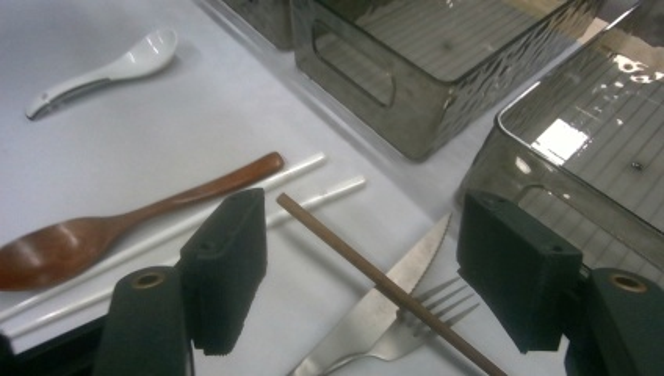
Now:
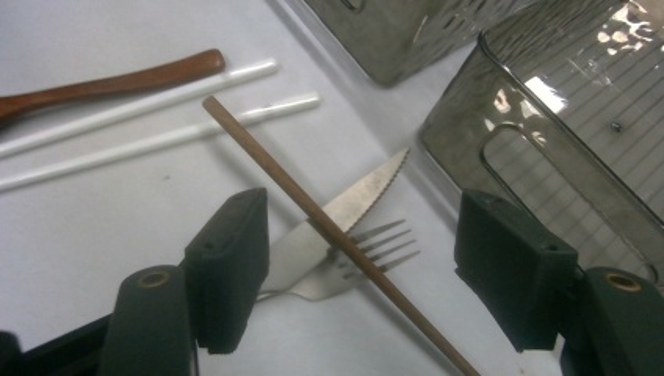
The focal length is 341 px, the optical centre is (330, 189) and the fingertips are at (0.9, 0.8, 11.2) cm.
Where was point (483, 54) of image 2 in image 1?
[499, 130]
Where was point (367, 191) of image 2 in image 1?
[421, 256]
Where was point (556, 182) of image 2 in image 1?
[589, 227]
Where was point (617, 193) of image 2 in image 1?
[648, 233]
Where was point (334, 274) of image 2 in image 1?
[405, 333]
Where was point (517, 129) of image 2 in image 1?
[542, 187]
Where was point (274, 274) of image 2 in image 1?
[352, 339]
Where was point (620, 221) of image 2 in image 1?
[659, 259]
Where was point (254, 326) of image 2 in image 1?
out of view
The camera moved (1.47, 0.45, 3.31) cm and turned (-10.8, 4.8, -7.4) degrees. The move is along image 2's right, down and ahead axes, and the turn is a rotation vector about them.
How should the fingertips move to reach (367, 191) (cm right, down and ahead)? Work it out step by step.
Same point in image 1: (421, 256)
Lens distortion: small
Without the rotation = (421, 256) rotated by (10.8, -4.8, 7.4) degrees = (385, 199)
Disparity in x = 385 - 367 = 18 px
Pixels from centre = 385 - 330 = 55 px
Depth = (focal length * move right - pixels from centre * move ahead) / disparity = (341 * 1.47 - 55 * 3.31) / 18 = (501.27 - 182.05) / 18 = 319.22 / 18 = 17.7 cm
Right of the camera = (x - centre x) * depth / focal length = (367 - 330) * 17.7 / 341 = 1.9 cm
Down from the camera = (y - centre y) * depth / focal length = (191 - 189) * 17.7 / 341 = 0.1 cm
From the fingertips = (right, down, depth) - fingertips = (1.9, 0.1, 17.7) - (0.9, 0.8, 11.2) = (1.0, -0.7, 6.5) cm
Between the fingers? no
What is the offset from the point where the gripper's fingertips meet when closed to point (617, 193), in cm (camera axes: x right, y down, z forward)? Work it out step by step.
Same point in image 1: (648, 233)
Lens distortion: small
Without the rotation = (648, 233) rotated by (10.8, -4.8, 7.4) degrees = (590, 203)
Disparity in x = 590 - 617 = -27 px
Pixels from centre = 590 - 330 = 260 px
Depth = (focal length * move right - pixels from centre * move ahead) / disparity = (341 * 1.47 - 260 * 3.31) / (-27) = (501.27 - 860.6) / (-27) = -359.33 / (-27) = 13.3 cm
Right of the camera = (x - centre x) * depth / focal length = (617 - 330) * 13.3 / 341 = 11.2 cm
Down from the camera = (y - centre y) * depth / focal length = (193 - 189) * 13.3 / 341 = 0.2 cm
From the fingertips = (right, down, depth) - fingertips = (11.2, 0.2, 13.3) - (0.9, 0.8, 11.2) = (10.3, -0.6, 2.1) cm
Between the fingers? no
